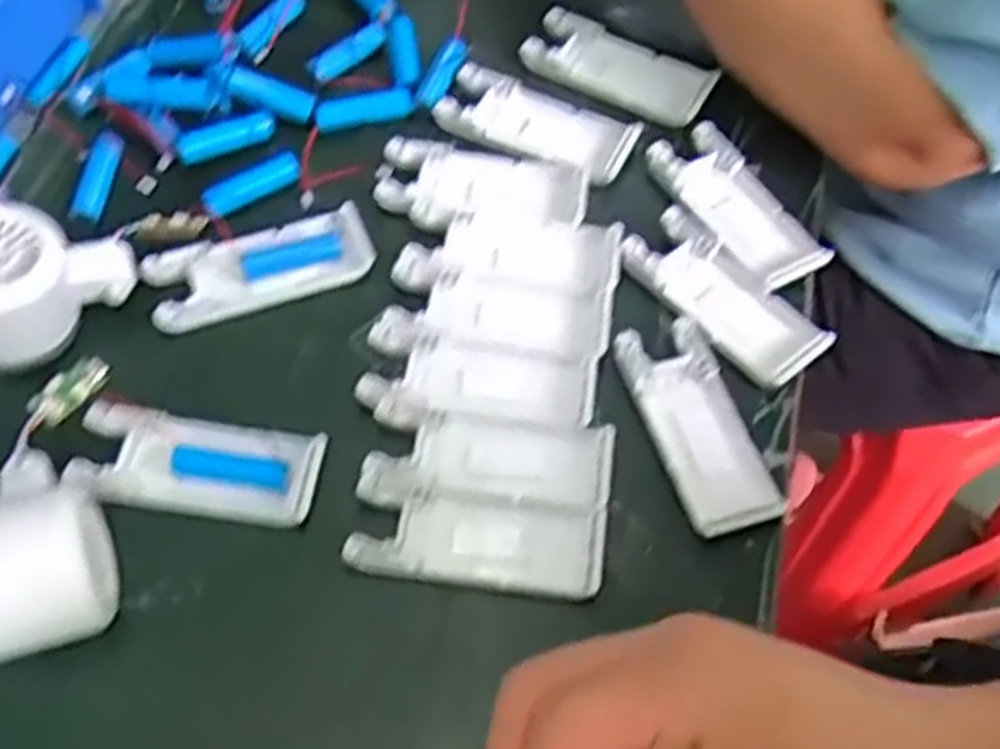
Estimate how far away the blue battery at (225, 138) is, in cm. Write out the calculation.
Opposite edges: (176, 152), (275, 120)
True size ~ 5.4 cm
Apparent size = sqrt((275 - 176)**2 + (152 - 120)**2) = 104 px
Focal length ~ 1020 px
Distance from the camera = focal length * true size / apparent size = 1020 * 5.4 / 104 = 53.0 cm
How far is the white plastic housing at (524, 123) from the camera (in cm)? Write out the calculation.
Opposite edges: (445, 96), (625, 163)
True size ~ 10.2 cm
Apparent size = sqrt((625 - 445)**2 + (163 - 96)**2) = 192 px
Distance from the camera = focal length * true size / apparent size = 1020 * 10.2 / 192 = 54.2 cm
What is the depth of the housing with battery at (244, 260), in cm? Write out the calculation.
Opposite edges: (151, 313), (376, 251)
True size ~ 11.2 cm
Apparent size = sqrt((376 - 151)**2 + (313 - 251)**2) = 233 px
Distance from the camera = focal length * true size / apparent size = 1020 * 11.2 / 233 = 49.0 cm
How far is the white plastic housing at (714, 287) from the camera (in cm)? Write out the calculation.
Opposite edges: (631, 234), (800, 371)
True size ~ 10.5 cm
Apparent size = sqrt((800 - 631)**2 + (371 - 234)**2) = 218 px
Distance from the camera = focal length * true size / apparent size = 1020 * 10.5 / 218 = 49.1 cm
